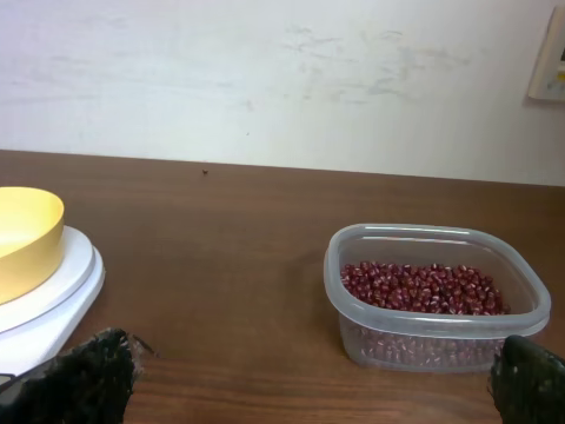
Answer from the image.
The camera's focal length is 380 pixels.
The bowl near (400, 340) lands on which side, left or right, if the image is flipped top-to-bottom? right
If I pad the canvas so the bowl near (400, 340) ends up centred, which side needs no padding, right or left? left
